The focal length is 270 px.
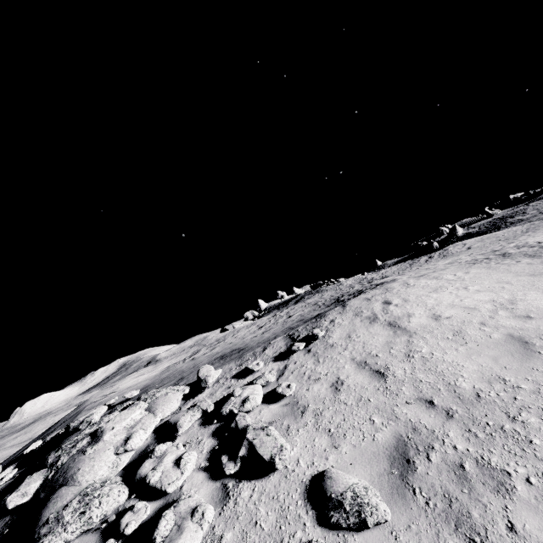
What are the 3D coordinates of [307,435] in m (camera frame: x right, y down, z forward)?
(0.72, 3.30, 5.45)

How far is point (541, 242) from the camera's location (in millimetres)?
16906

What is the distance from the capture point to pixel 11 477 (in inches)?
364

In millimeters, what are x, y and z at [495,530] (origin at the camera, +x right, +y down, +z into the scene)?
(2570, 2980, 3121)

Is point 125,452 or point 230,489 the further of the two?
point 125,452

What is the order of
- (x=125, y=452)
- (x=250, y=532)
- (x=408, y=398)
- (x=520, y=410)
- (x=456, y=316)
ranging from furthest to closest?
(x=456, y=316) > (x=125, y=452) > (x=408, y=398) > (x=520, y=410) > (x=250, y=532)

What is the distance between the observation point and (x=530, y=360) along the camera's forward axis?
213 inches

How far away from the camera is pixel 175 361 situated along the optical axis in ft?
78.4

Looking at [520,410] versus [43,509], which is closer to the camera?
[520,410]

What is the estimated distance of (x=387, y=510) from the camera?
3.61 meters

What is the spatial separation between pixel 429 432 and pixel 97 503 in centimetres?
624

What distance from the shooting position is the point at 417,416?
5000 millimetres

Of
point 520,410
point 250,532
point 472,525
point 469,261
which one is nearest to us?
point 472,525

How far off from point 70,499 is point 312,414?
5230 millimetres

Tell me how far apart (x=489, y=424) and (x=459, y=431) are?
0.47 metres

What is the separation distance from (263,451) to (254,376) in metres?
3.59

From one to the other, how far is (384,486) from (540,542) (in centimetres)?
165

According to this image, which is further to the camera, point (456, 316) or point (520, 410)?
point (456, 316)

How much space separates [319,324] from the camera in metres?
11.0

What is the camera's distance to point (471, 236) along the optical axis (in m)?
58.0

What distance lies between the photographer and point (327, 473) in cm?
439

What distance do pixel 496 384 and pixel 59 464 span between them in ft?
32.8

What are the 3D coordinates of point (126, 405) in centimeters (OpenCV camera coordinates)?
(-516, 476, 968)
